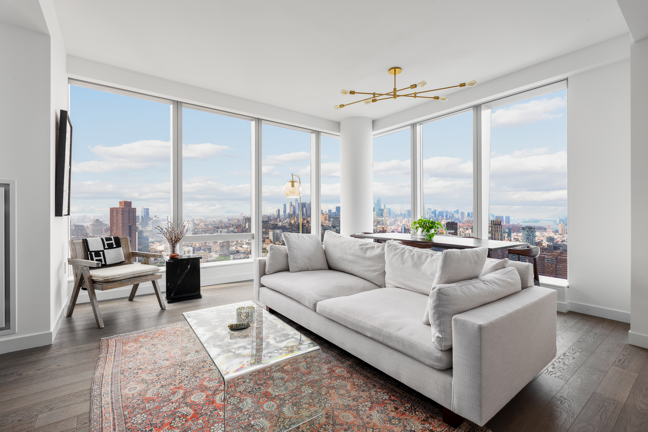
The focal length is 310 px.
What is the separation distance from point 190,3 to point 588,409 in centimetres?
397

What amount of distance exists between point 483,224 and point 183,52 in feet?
14.5

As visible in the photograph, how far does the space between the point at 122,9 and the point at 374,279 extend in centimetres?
328

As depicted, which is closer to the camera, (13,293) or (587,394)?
(587,394)

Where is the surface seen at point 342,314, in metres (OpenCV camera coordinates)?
(0.13, 0.68, 2.13)

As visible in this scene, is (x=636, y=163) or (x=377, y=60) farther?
(x=377, y=60)

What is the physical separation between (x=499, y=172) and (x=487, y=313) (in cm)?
343

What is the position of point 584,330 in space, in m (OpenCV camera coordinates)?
(2.41, 1.06, 2.86)

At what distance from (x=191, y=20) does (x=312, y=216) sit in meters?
3.69

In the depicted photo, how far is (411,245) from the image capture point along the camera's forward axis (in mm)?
3730

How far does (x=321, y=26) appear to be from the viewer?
9.78 ft

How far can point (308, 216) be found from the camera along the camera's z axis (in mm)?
5891

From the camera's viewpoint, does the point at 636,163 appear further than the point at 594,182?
No

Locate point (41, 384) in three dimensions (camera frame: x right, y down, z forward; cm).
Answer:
(-177, 105, 194)

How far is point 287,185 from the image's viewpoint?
5.15 meters

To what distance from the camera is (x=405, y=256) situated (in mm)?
2576

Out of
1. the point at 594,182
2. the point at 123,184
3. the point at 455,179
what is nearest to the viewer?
the point at 594,182

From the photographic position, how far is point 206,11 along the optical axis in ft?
8.97

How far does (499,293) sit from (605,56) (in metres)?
3.13

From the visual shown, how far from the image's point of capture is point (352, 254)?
10.4 feet

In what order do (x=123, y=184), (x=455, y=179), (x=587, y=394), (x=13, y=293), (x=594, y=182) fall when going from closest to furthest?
(x=587, y=394) < (x=13, y=293) < (x=594, y=182) < (x=123, y=184) < (x=455, y=179)

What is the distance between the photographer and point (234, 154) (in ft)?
16.5

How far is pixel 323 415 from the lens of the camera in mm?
1631
